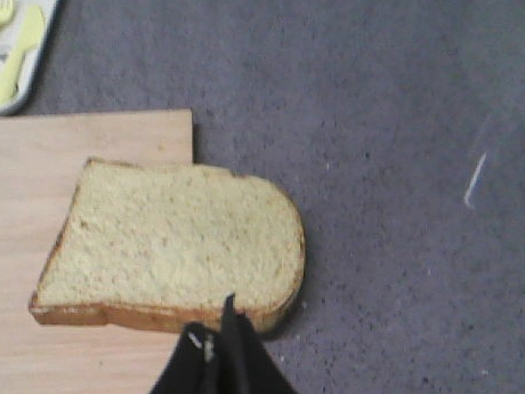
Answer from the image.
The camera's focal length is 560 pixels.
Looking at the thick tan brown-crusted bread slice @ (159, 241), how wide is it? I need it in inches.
6in

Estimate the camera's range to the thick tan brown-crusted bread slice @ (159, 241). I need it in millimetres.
319mm

